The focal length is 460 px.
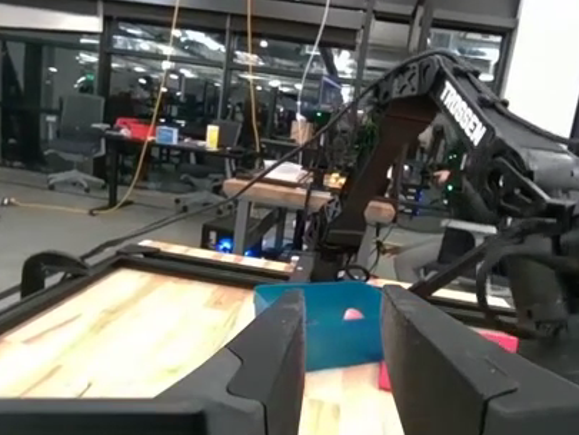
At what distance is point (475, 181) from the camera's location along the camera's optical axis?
40.1 centimetres

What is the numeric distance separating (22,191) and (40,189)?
209 millimetres

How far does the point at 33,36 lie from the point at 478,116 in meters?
5.23

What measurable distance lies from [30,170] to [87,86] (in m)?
1.08

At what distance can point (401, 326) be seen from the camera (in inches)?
3.45

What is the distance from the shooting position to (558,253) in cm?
32.8

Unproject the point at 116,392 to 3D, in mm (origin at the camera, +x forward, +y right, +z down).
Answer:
(464, -174, 176)

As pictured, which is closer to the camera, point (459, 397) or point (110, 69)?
point (459, 397)

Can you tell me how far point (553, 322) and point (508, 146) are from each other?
140 millimetres

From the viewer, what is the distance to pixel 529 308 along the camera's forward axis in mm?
342

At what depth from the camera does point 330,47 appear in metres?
4.41

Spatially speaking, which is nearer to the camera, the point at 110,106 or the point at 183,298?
the point at 183,298

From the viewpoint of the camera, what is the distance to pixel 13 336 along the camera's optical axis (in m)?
0.54

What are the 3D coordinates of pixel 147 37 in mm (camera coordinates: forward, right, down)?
(4541, -1375, -1743)

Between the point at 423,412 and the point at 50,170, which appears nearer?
the point at 423,412

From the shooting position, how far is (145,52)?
179.56 inches

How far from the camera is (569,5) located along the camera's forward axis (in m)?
3.82

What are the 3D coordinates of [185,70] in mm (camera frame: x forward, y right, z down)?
(4547, -1015, -1426)

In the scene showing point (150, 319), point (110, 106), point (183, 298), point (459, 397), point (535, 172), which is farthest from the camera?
point (110, 106)

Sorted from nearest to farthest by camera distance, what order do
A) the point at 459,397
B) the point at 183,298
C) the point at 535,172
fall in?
the point at 459,397 → the point at 535,172 → the point at 183,298

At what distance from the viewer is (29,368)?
1.585 feet

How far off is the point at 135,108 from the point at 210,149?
54.32 inches

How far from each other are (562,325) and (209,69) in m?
4.57
